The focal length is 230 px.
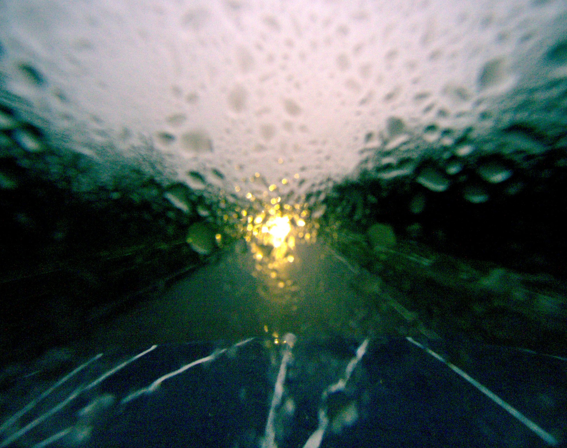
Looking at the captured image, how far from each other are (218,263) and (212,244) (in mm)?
4868

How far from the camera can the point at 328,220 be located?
43956mm

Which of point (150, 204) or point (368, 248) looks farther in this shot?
point (150, 204)

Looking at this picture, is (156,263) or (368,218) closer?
(156,263)

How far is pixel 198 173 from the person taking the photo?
128 ft

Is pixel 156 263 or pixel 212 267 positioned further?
pixel 212 267

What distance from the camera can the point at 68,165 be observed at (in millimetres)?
41569

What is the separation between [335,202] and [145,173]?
3024 cm

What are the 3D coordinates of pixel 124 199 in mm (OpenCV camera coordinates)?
(-16266, -2521, 24279)

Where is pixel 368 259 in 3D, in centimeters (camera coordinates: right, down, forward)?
(334, 138, 886)

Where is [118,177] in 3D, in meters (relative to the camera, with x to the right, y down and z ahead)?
(-18.30, -5.20, 26.23)

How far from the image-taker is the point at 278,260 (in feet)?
29.2

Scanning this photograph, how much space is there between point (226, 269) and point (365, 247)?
7947 millimetres

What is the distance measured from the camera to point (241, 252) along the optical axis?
37.4 feet

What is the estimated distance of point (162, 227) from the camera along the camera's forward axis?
23492 mm

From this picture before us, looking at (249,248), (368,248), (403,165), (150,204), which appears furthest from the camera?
(150,204)

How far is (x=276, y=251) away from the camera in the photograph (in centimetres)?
1140

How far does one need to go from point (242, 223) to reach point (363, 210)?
39512mm

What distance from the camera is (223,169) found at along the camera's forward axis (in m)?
41.8

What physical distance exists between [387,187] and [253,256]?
17.1 metres

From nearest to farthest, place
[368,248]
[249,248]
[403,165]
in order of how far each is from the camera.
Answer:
1. [368,248]
2. [249,248]
3. [403,165]

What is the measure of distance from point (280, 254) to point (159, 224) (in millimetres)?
20497

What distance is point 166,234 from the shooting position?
22.5 m
